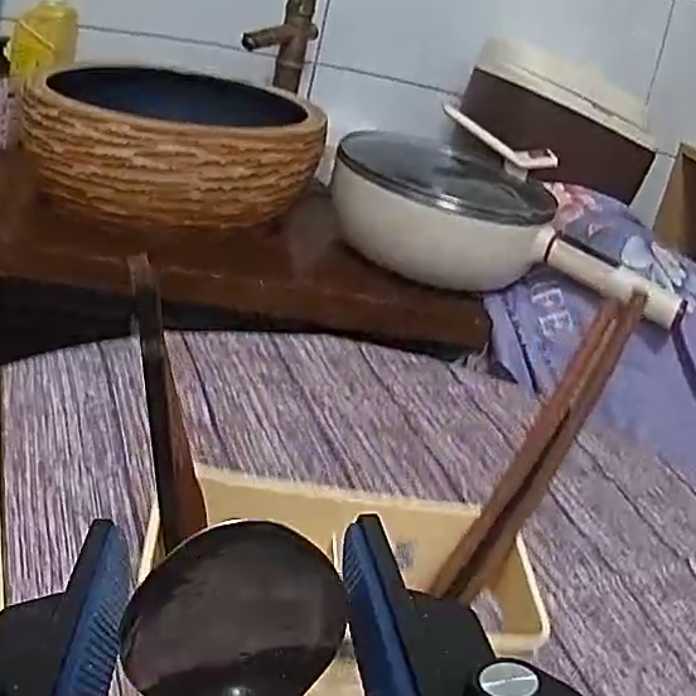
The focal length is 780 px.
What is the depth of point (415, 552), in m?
0.306
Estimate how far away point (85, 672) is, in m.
0.089
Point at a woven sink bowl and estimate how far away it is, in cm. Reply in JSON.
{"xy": [125, 140], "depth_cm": 79.4}
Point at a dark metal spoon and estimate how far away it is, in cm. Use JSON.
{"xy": [237, 624], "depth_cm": 11.9}
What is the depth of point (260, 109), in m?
1.081
